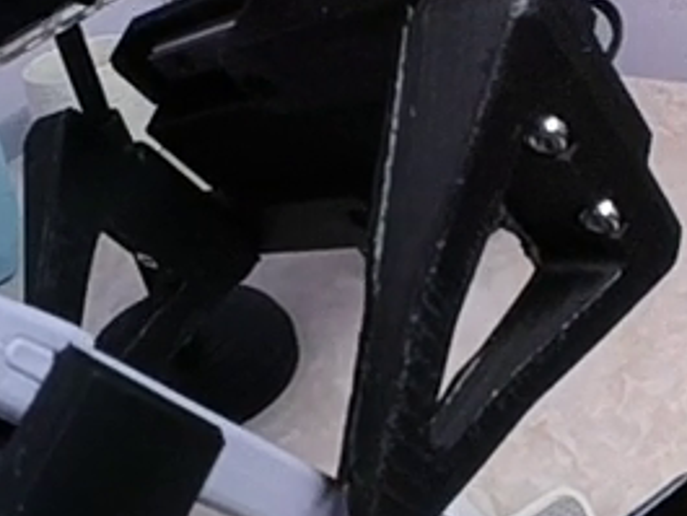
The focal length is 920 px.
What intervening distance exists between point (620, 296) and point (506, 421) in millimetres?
31

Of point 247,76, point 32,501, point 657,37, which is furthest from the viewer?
point 657,37

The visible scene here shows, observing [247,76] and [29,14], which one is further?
[29,14]

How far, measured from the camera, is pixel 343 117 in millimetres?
182

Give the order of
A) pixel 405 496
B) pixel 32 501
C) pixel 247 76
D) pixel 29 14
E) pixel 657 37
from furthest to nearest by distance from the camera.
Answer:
pixel 657 37 → pixel 29 14 → pixel 247 76 → pixel 405 496 → pixel 32 501

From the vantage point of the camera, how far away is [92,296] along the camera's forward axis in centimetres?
54.0

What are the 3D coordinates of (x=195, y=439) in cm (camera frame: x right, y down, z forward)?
(-1.8, 2.2, 11.0)

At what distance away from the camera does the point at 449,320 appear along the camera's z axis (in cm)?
13.1

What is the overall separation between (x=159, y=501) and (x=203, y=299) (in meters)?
0.121

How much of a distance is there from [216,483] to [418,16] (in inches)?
2.93

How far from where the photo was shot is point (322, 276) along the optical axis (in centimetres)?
52.5

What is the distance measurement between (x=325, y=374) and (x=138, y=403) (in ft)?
1.151

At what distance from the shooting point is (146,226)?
214 mm

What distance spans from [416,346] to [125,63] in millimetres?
119

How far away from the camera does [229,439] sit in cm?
11.8

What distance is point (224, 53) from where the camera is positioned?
171 mm

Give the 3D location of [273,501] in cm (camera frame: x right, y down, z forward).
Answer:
(-0.9, 3.4, 12.4)

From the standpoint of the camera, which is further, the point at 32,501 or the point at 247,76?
the point at 247,76

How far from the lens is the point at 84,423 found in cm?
9.8

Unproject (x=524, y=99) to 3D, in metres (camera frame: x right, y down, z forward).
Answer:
(0.027, -0.023, 0.133)

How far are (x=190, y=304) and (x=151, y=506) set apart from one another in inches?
4.73

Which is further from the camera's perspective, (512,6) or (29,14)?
(29,14)

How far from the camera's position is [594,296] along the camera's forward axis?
15.1 centimetres
